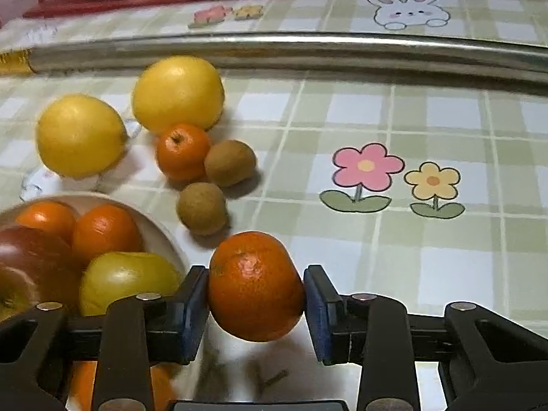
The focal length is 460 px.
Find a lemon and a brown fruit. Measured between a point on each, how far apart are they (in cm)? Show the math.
Lemon: pixel (80, 133), depth: about 28.1 cm
Brown fruit: pixel (15, 268), depth: about 17.5 cm
Gap in the image plane: about 6.7 cm
Depth gap = 28.1 - 17.5 = 10.6 cm
Straight-line distance = sqrt(gap in the image plane^2 + depth gap^2) = sqrt(6.7^2 + 10.6^2) = 12.5 cm
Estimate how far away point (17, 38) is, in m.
0.591
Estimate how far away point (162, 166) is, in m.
0.282
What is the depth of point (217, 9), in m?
0.492
